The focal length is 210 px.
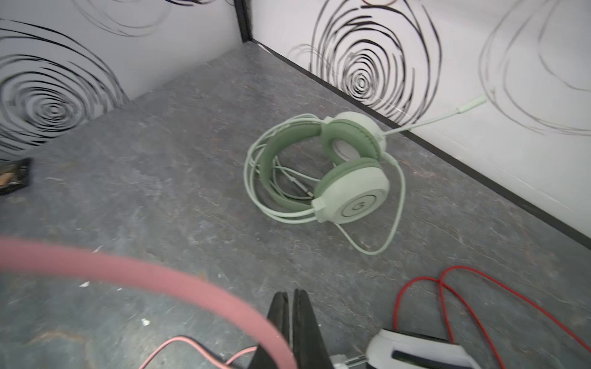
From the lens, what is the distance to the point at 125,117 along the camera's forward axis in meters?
0.488

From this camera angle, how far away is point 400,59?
0.392 meters

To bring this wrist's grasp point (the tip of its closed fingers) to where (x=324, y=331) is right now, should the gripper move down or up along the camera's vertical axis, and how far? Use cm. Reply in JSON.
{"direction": "down", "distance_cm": 12.4}

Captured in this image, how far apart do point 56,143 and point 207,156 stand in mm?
355

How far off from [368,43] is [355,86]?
0.289 ft

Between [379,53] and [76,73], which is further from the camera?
[76,73]

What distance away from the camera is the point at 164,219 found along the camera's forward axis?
1.143 feet

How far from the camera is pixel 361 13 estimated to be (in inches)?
15.99

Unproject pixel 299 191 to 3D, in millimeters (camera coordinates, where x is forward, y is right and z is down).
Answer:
(360, 19, 15)

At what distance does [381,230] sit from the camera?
319mm

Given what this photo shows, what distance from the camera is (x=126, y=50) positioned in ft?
1.692

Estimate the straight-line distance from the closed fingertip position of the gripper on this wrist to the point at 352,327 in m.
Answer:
0.219

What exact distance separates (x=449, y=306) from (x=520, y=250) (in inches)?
5.50

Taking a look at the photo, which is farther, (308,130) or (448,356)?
(308,130)

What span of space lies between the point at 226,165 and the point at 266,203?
0.113m

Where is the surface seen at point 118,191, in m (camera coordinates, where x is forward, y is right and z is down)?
(0.383, -0.314, 0.015)

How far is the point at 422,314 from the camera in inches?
10.31

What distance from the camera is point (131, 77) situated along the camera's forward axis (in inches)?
21.76

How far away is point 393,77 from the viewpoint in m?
0.420

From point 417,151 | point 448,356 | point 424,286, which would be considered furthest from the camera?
point 417,151

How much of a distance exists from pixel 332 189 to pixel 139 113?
49.8 centimetres

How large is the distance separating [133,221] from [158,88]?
0.358 metres

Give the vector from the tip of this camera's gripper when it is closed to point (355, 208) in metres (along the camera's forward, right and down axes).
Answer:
(0.194, 0.094, -0.017)

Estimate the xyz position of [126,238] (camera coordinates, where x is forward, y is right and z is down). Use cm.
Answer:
(33.5, -26.3, 8.5)

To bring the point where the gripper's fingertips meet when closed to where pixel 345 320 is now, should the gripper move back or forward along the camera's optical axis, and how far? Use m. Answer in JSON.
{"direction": "forward", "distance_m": 0.169}

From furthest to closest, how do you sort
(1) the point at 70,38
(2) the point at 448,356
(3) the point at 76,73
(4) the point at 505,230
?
(3) the point at 76,73 > (1) the point at 70,38 > (4) the point at 505,230 > (2) the point at 448,356
